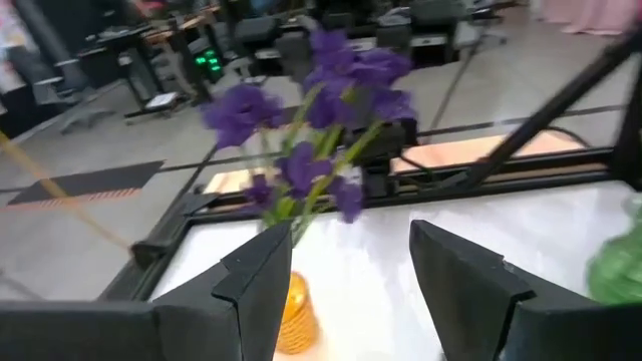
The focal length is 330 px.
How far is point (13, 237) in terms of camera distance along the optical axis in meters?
2.593

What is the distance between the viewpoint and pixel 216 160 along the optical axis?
2.865 meters

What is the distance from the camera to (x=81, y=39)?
4.142 meters

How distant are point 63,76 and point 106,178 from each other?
2.703 meters

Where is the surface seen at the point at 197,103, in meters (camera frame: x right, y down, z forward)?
(-1.680, -1.064, 4.301)

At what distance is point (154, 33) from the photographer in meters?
4.034

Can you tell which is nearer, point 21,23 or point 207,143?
point 207,143

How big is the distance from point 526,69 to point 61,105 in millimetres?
6260

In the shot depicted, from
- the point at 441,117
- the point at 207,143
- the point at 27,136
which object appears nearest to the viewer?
the point at 441,117

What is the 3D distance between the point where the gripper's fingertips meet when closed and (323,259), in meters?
0.389

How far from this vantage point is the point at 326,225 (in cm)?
54.5

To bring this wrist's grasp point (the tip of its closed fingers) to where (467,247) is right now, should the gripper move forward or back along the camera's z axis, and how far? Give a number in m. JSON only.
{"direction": "back", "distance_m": 0.027}

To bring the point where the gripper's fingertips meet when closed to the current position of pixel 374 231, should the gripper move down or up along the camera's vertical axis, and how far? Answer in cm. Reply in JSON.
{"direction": "down", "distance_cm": 5.5}

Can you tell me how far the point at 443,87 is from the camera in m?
3.057

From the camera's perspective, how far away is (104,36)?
3831mm

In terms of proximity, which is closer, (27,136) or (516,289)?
(516,289)

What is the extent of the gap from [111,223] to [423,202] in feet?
8.563

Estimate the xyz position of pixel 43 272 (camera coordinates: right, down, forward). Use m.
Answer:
(-1.859, 0.587, 2.134)

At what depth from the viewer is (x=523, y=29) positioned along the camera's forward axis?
151.75 inches

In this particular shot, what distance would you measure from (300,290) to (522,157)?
442 millimetres

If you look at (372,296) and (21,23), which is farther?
(21,23)

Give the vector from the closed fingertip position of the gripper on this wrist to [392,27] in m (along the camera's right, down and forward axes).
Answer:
(0.044, -0.142, 0.144)

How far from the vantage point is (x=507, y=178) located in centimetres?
51.8

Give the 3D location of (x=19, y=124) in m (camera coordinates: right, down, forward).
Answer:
(-4.412, -0.857, 4.667)

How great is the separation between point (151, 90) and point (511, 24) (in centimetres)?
489.1

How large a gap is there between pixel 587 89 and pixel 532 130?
7.6cm

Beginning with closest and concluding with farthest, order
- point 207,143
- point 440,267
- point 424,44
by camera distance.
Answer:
point 440,267
point 424,44
point 207,143
